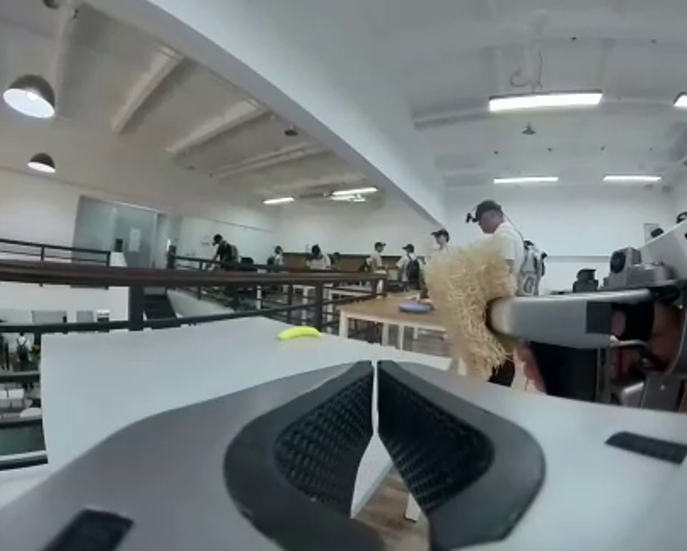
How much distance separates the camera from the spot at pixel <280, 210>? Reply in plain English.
Along the camera's viewing axis, the spot at pixel <280, 210> is 7.26 m out.
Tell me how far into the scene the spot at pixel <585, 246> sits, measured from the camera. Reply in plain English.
The depth of the spot at pixel <585, 246> is 4.49 m.
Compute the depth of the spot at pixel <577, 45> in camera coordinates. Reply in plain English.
The camera sees the spot at pixel <577, 45> at a depth of 1.56 m.
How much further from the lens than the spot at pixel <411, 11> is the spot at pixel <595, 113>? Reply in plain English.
The camera's distance to the spot at pixel <595, 113> is greater than its distance to the spot at pixel <411, 11> by 0.60 m.
